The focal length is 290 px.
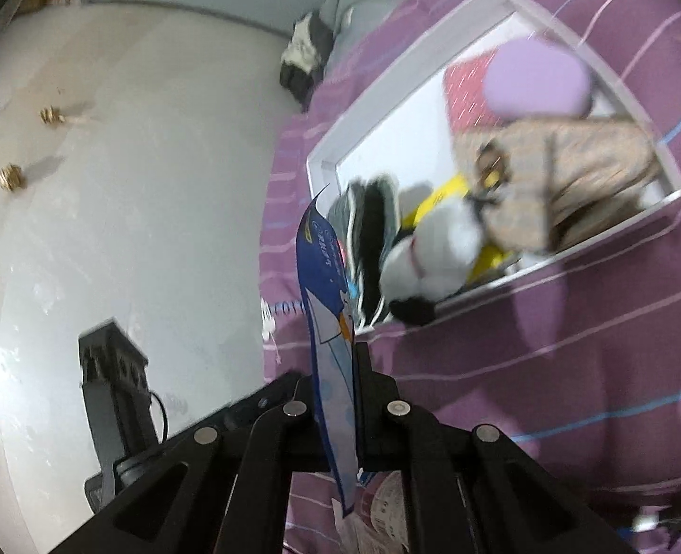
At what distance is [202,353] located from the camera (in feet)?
1.472

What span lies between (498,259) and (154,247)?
0.517 metres

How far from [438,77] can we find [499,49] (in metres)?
0.088

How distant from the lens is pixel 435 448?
0.060 meters

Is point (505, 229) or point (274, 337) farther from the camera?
point (274, 337)

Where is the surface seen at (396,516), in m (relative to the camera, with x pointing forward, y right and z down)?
(0.116, 0.030, 0.132)

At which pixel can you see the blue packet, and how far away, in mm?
(333, 356), 77 mm

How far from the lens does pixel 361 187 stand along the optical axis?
0.178 metres

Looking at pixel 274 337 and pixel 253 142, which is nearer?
pixel 274 337

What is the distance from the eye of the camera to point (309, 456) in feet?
0.221

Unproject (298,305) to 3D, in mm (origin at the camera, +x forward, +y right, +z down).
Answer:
(304, -44, 30)

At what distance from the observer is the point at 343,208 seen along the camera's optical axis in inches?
7.87

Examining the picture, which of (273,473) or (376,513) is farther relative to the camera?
(376,513)

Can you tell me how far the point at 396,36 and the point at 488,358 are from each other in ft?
1.098

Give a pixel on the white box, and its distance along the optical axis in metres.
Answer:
(323, 167), 0.307 metres

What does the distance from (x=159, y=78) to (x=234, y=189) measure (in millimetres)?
397

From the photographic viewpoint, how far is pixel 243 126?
598mm

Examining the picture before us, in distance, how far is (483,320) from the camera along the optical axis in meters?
0.158

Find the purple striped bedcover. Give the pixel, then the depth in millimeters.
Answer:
[574,384], 94 millimeters

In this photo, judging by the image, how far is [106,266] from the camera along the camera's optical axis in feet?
1.249
